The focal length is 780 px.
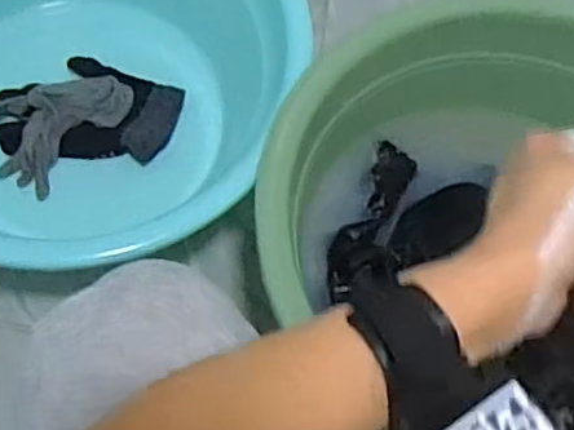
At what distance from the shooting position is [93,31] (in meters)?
0.93

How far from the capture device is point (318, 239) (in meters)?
0.81

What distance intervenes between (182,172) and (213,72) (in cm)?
12.6

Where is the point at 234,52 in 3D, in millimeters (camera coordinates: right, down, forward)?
(-61, -186, 891)

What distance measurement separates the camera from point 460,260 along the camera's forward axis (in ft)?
1.13

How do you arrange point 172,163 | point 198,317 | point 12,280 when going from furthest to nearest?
point 172,163, point 12,280, point 198,317

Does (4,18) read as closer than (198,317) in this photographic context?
No

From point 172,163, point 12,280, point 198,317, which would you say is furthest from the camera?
point 172,163

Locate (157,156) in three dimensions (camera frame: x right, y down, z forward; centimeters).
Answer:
(-15.4, -6.9, 90.9)

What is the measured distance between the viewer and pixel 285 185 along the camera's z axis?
69.8 centimetres

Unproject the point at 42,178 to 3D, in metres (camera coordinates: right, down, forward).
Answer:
(-0.278, -0.041, 0.857)

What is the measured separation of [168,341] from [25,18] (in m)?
0.67

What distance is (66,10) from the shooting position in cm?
91.0

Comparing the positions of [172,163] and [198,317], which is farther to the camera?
[172,163]

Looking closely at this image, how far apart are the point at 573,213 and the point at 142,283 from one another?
189 millimetres

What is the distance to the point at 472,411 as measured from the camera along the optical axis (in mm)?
316

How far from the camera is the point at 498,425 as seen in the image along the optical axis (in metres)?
0.31

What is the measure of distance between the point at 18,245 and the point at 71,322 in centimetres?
36.7

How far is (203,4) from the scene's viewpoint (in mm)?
901

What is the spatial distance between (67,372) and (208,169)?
1.930 feet

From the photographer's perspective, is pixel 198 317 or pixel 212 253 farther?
pixel 212 253

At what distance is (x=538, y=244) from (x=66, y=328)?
0.699ft

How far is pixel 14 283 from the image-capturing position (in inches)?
32.10
